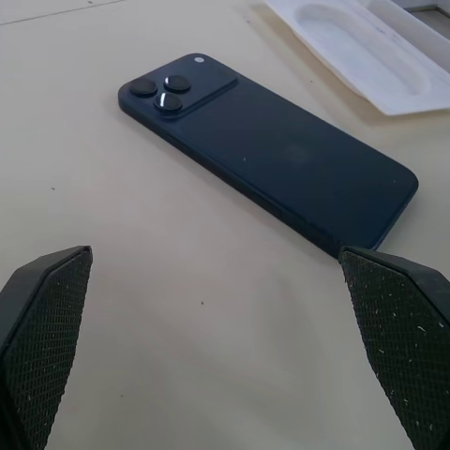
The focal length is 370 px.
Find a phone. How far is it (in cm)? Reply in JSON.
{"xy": [279, 171], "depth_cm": 17.7}
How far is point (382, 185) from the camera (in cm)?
18.0
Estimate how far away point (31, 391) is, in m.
0.06
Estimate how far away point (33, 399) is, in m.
0.06
